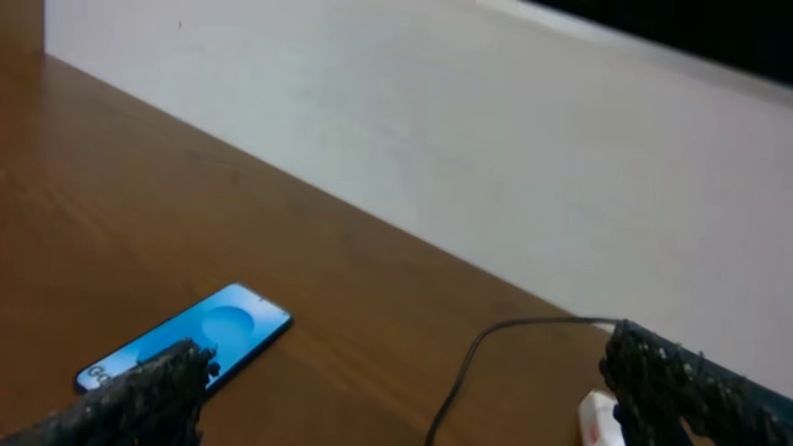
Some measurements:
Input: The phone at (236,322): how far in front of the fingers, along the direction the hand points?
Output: approx. 8.4in
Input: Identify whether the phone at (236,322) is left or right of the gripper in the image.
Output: left
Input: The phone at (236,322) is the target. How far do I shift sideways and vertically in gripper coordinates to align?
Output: 5.5in to the left / 6.2in down
